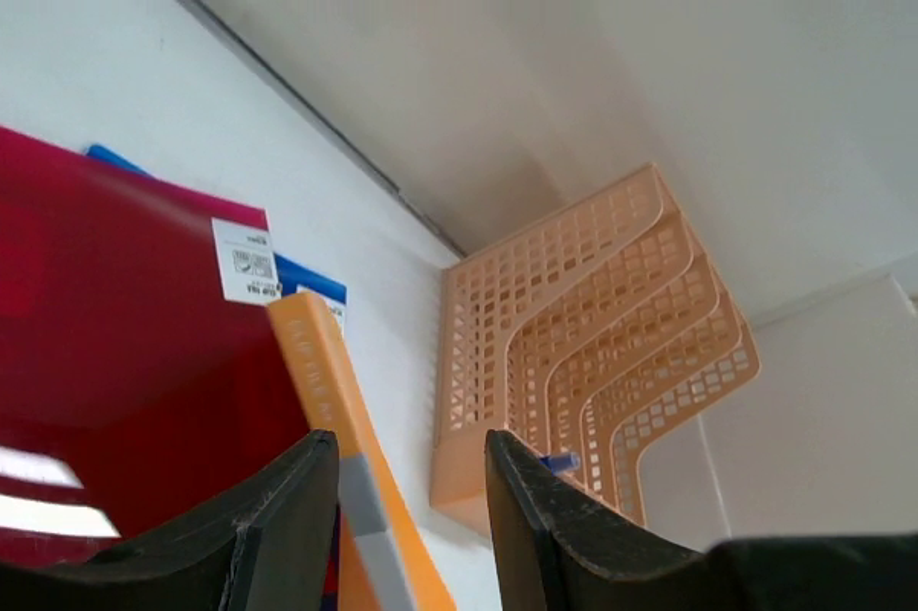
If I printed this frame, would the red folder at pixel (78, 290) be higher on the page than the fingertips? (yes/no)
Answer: yes
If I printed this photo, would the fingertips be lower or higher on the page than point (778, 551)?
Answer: higher
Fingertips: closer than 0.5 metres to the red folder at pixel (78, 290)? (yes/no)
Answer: yes
